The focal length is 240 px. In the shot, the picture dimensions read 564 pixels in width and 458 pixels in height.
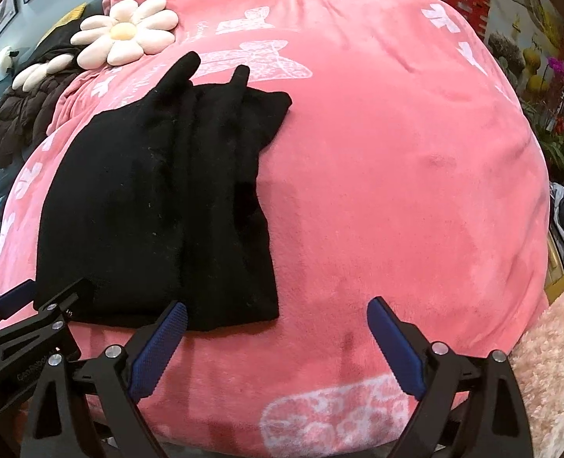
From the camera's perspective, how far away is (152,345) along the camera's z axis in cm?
7.5

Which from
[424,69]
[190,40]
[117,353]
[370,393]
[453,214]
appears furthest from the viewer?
[190,40]

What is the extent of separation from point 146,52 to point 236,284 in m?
1.063

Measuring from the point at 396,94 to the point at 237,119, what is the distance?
10.01 inches

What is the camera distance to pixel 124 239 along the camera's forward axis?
0.134m

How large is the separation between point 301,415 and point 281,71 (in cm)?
38.0

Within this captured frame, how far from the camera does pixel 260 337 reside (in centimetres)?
13.7

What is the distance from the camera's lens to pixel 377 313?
0.100 m

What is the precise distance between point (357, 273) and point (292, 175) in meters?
0.091

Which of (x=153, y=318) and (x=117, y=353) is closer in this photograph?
(x=117, y=353)

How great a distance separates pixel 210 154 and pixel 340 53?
42.2 centimetres

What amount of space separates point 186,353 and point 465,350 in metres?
0.200

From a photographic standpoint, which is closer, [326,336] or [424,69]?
[326,336]

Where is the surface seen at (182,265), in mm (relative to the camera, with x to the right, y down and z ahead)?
(-56, 21, 128)

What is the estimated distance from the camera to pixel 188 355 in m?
0.132

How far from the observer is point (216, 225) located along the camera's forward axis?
135 millimetres

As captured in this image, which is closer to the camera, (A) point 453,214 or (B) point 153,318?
(B) point 153,318

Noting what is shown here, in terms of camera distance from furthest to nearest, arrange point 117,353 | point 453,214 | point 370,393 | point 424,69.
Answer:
point 424,69, point 453,214, point 370,393, point 117,353

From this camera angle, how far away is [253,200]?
6.28 inches

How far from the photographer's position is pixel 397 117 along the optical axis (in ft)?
0.788

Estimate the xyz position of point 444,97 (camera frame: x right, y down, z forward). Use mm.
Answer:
(285, -231, 303)

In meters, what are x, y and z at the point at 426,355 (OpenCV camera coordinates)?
(0.051, 0.044, 0.064)

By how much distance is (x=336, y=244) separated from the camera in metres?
0.162
